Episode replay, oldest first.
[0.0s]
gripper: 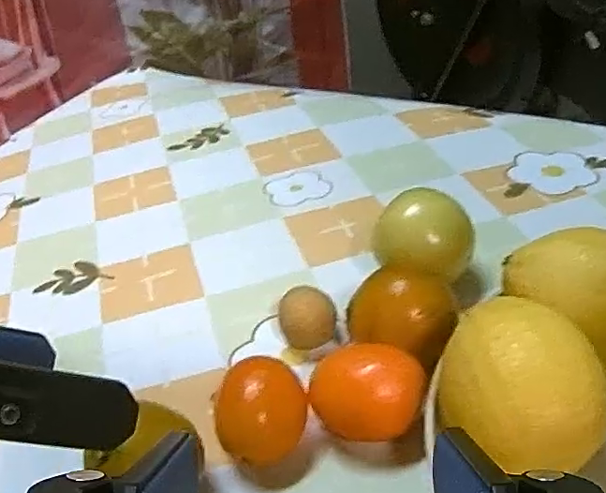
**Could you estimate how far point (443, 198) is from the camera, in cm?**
30.9

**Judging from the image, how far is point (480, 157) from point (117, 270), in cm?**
22.9

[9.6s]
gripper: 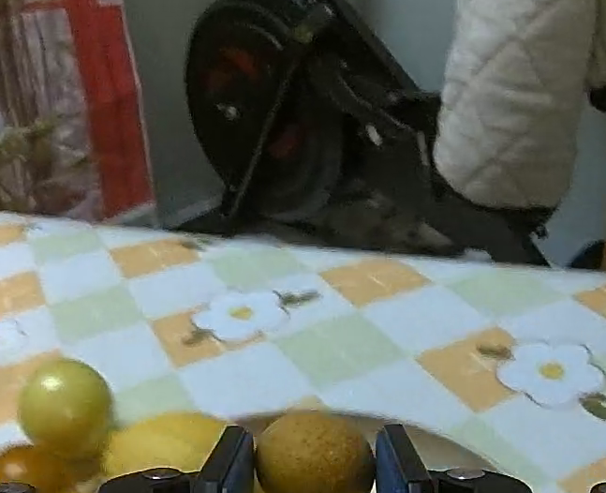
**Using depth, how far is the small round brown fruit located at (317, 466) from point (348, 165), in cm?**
114.9

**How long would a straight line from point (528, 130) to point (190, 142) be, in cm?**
105.7

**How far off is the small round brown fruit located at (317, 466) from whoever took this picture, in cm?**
13.4

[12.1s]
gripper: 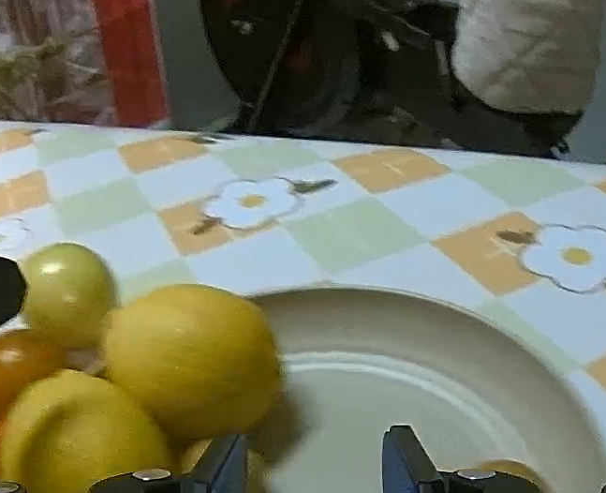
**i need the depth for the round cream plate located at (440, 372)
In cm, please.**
24.8

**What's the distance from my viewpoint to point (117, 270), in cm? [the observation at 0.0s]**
38.0

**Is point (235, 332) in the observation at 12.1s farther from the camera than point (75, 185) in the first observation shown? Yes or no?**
No.

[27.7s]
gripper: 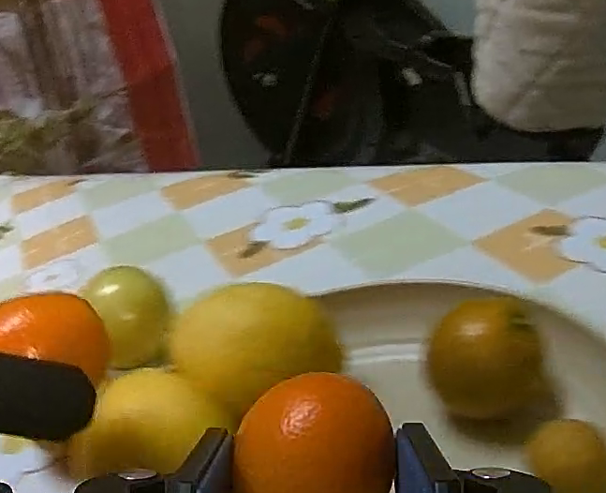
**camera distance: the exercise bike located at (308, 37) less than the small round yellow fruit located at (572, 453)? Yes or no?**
No.

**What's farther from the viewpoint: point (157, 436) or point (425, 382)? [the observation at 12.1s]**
point (425, 382)

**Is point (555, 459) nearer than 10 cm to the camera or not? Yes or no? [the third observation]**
No.

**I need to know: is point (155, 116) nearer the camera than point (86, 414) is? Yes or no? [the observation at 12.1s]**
No.

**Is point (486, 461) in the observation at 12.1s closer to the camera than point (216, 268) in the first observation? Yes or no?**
Yes.

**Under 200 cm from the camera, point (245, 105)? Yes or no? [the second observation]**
Yes.

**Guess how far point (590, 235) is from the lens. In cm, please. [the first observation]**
24.3

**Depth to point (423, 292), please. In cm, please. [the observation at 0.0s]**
26.6

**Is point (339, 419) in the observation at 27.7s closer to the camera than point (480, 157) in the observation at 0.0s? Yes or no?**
Yes.

